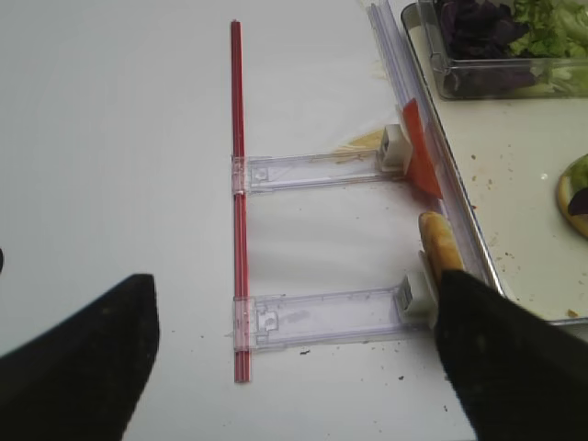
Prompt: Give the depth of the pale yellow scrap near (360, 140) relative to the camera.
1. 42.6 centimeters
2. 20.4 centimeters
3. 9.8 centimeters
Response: 1.

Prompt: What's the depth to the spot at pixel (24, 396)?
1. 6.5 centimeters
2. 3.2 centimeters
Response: 1.

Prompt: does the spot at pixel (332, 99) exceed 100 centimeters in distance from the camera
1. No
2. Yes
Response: 1.

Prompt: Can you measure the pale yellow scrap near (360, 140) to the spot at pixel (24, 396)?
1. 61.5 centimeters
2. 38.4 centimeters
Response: 2.

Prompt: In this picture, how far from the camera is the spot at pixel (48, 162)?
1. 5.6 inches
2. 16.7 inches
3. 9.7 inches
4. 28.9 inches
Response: 2.

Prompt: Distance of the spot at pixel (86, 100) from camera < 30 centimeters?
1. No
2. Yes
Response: 1.

